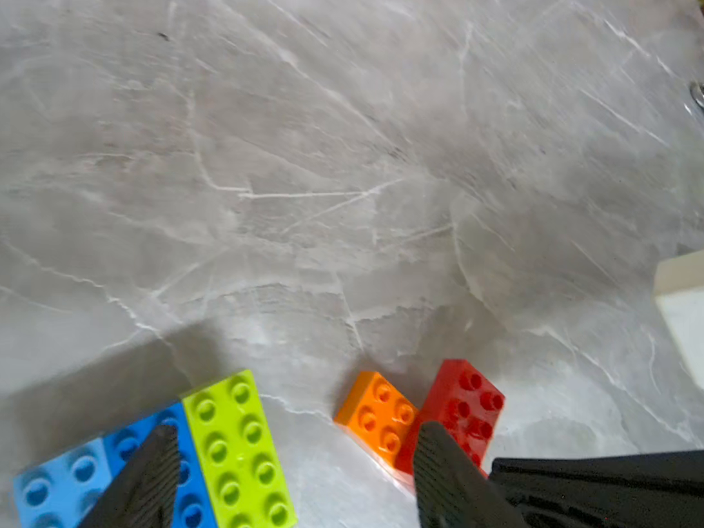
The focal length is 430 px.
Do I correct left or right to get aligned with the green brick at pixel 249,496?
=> Left
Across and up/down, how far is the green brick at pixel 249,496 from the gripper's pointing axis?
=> Left: 2.0 centimeters, then down: 9.8 centimeters
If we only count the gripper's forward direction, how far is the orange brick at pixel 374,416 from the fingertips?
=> ~9.5 centimeters
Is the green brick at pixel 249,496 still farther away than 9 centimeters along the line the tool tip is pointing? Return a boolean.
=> False
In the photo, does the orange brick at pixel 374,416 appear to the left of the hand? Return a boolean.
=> False
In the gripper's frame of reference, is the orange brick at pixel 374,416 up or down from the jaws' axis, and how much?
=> Down: 11.0 centimeters
